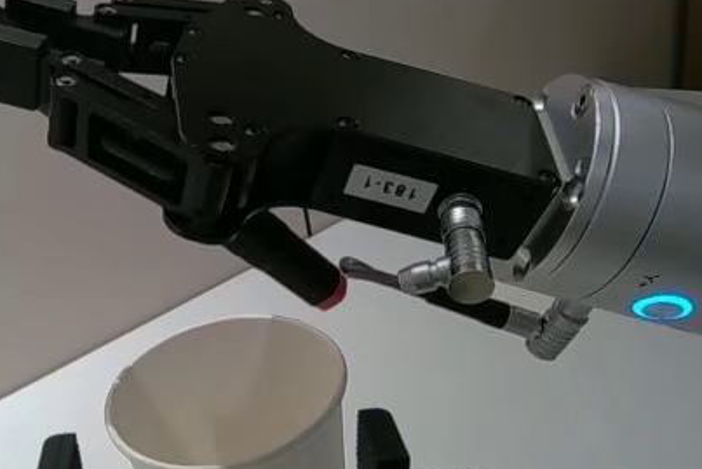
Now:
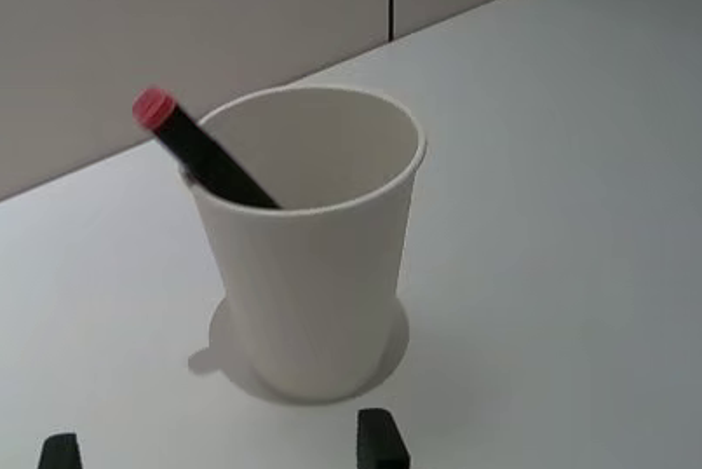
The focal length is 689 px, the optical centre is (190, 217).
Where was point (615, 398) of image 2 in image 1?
out of view
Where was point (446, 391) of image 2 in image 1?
out of view
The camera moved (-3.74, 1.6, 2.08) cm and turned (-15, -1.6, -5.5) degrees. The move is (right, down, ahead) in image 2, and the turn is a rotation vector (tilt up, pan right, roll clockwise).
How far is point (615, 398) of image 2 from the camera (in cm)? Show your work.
Same point in image 1: out of view, so can't triangulate
Estimated depth ≈ 27.7 cm
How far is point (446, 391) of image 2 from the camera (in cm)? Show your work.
Same point in image 1: out of view, so can't triangulate
Estimated depth ≈ 28.8 cm
